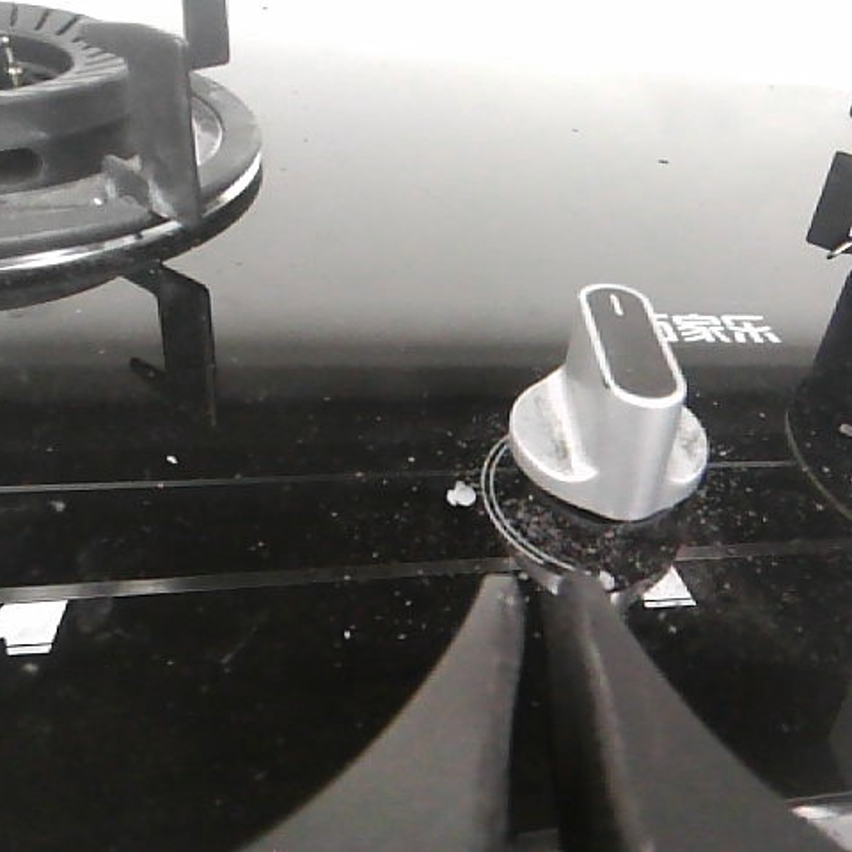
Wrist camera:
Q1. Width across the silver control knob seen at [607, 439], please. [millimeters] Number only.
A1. 38

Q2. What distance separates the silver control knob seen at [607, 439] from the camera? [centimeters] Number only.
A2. 16.8

